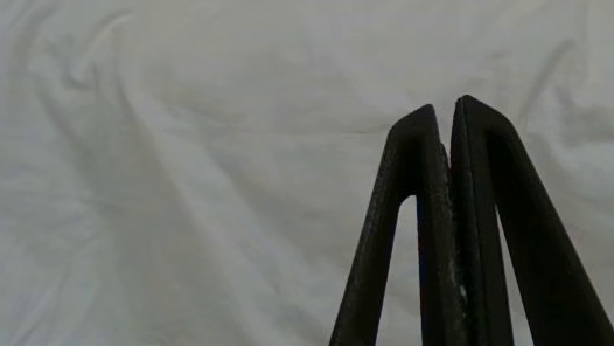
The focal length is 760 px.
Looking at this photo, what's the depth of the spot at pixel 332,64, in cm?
46.9 cm.

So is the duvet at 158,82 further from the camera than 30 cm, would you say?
Yes.

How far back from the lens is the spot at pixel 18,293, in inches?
19.8 in.

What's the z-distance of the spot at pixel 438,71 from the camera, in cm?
44.9 cm.

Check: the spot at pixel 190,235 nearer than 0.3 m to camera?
No.

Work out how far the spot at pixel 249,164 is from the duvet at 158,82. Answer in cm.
8.3 cm.

